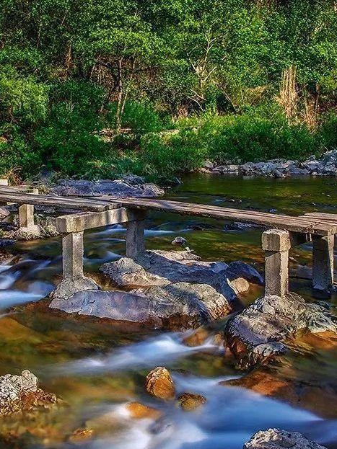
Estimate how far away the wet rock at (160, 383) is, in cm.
515.6
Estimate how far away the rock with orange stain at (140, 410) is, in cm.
480.9
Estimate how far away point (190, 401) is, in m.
4.969
